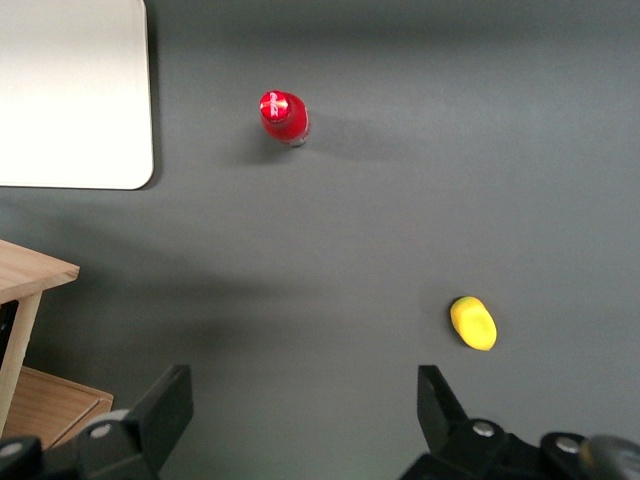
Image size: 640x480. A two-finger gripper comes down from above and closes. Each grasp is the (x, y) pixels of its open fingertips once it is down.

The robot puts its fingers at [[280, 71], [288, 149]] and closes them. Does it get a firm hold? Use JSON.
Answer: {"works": true}

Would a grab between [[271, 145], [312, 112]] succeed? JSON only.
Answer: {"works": false, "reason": "slips"}

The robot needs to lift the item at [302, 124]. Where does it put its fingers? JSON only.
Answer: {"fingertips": [[242, 122], [316, 103]]}

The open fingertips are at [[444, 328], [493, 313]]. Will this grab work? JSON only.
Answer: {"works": true}

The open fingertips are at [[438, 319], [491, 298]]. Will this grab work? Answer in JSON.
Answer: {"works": true}

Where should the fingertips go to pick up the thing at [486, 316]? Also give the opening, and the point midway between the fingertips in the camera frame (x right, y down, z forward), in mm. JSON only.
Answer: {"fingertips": [[447, 330], [491, 311]], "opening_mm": 71, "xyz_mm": [216, 121, 573]}

